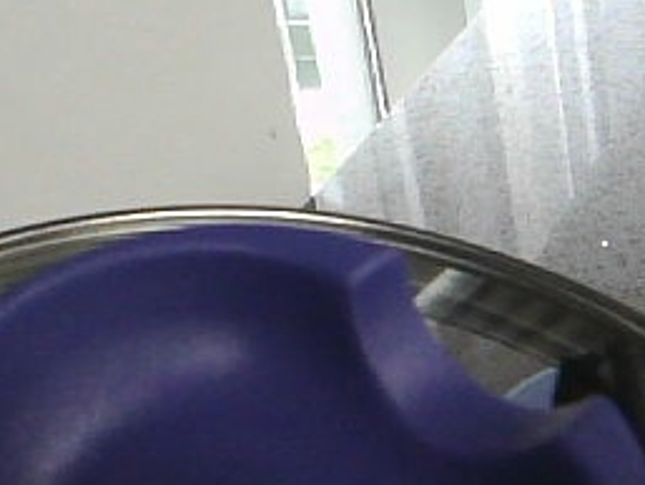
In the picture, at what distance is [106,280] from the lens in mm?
105

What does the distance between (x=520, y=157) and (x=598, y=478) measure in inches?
32.46

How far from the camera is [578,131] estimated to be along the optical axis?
924mm

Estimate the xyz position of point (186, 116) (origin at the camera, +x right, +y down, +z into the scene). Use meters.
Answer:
(-0.083, -0.076, 0.752)

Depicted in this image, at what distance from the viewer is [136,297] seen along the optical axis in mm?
105

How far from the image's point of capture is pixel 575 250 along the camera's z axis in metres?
0.793

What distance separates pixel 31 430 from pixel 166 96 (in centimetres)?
64.3

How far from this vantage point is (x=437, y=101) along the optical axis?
1010 millimetres

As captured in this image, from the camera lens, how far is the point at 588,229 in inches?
31.89

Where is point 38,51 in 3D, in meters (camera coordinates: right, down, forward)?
(-0.144, -0.096, 0.617)

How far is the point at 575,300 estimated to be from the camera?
183 millimetres

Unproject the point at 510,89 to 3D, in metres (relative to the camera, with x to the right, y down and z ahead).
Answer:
(0.153, -0.124, 1.005)

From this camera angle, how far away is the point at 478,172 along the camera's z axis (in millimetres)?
894

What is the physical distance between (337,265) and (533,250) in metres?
0.704

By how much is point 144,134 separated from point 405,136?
0.303 meters

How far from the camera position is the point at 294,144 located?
0.890 metres
